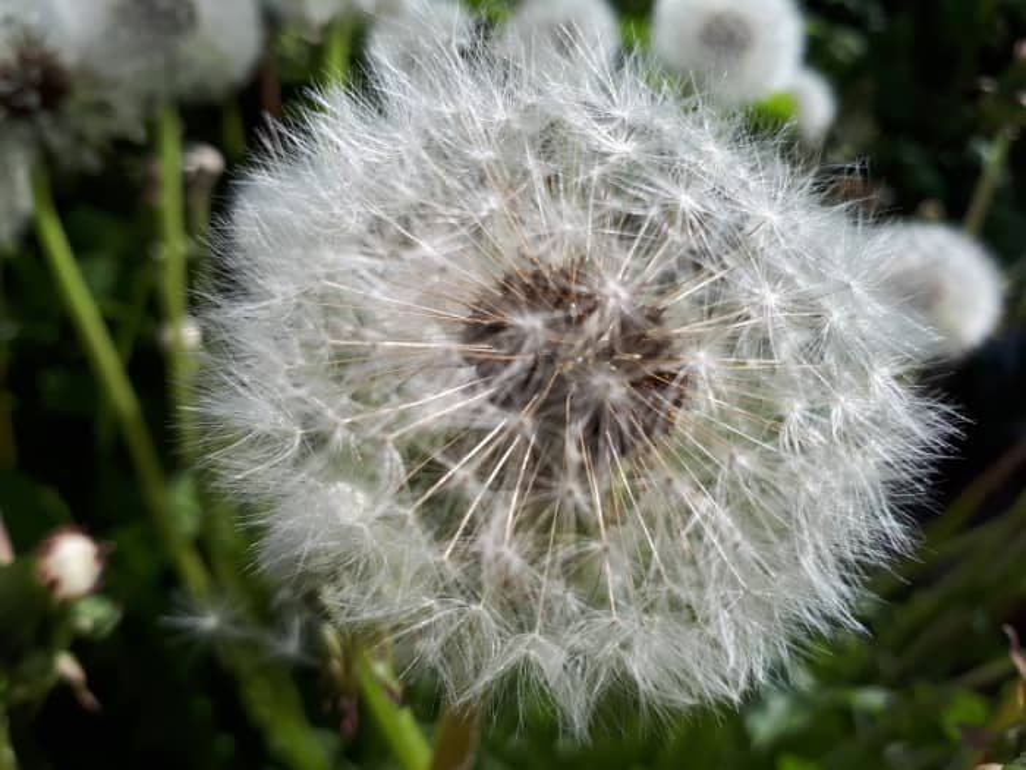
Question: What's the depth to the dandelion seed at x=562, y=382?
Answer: That's 11.1 centimeters.

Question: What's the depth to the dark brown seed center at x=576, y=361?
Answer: That's 11.1 centimeters.

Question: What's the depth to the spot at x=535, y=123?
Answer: That's 11.7 centimeters.

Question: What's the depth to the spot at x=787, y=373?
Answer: That's 11.3 centimeters.

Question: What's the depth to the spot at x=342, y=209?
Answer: That's 11.3 centimeters.

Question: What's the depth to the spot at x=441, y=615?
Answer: That's 10.4 centimeters.

